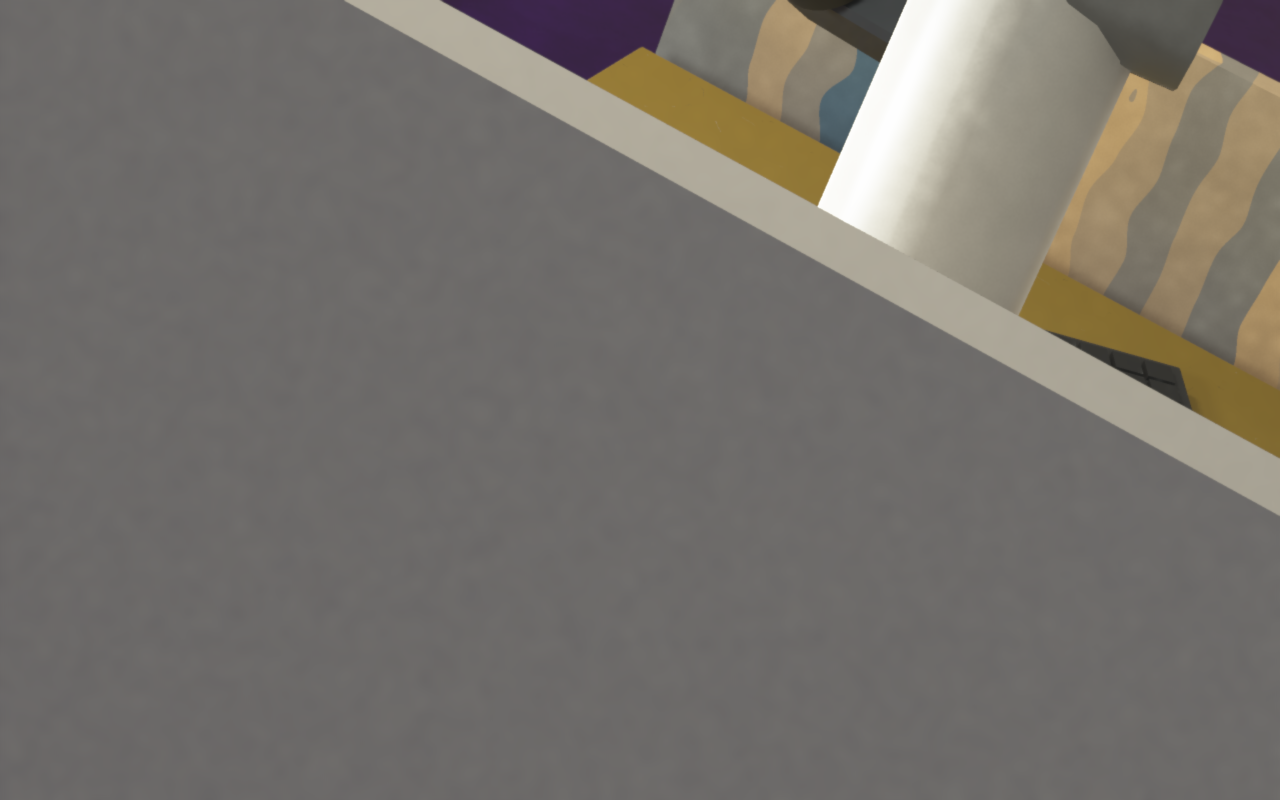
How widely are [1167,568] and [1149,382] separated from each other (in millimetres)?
981

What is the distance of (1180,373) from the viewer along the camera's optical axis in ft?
4.95

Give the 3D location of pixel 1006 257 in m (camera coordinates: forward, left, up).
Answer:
(0.710, -0.095, 0.037)

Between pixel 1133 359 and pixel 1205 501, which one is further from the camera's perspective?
pixel 1133 359

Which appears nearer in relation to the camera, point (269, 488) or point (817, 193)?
point (269, 488)

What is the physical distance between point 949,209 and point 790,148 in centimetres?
91.8

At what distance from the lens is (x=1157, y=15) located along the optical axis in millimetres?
680

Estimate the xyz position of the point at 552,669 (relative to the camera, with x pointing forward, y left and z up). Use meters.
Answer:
(0.598, 0.019, -0.059)

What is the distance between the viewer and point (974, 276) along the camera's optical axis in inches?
27.86

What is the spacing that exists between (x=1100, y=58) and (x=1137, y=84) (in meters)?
0.92

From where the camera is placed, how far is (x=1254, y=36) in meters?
3.89

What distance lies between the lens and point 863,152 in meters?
0.71

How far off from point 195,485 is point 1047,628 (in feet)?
0.66

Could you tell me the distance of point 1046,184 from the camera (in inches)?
27.80

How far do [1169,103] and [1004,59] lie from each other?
92.9 centimetres

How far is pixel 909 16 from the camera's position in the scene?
0.71 metres

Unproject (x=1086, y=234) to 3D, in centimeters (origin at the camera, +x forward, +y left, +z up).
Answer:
(164.6, -26.8, 9.9)

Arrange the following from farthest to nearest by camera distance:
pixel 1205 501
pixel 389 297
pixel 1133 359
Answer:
1. pixel 1133 359
2. pixel 389 297
3. pixel 1205 501

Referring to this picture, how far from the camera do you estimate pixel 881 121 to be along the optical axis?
71.1 centimetres

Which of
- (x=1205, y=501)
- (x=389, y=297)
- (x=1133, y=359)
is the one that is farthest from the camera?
(x=1133, y=359)

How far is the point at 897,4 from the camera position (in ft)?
3.03

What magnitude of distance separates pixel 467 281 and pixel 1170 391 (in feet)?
3.18

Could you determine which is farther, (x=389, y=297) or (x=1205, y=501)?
(x=389, y=297)
